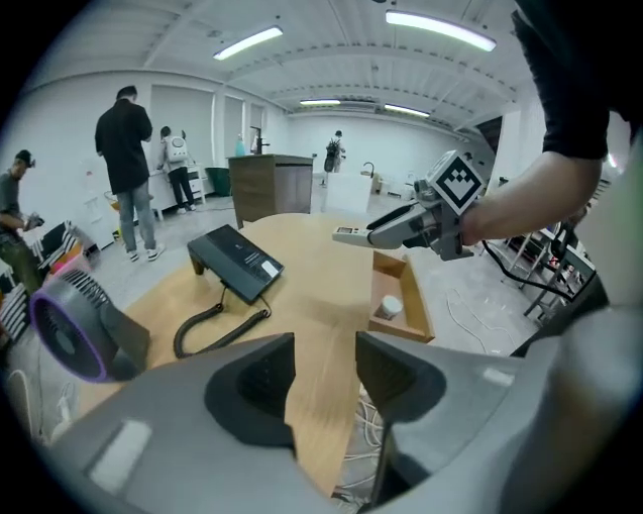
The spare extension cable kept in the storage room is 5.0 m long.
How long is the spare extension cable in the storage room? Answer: 5.0 m
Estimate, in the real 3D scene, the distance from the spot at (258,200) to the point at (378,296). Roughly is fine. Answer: The distance is about 1.1 m.
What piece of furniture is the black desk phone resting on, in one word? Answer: Table
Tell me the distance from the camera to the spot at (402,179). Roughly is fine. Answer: It's roughly 4.4 m from the lens.
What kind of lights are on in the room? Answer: Long ceiling tube lights
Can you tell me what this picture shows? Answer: A gripper's view of a wooden table with a black desk phone and its corded handset, while a person holds another gripper device and other people stand around a white-walled room.
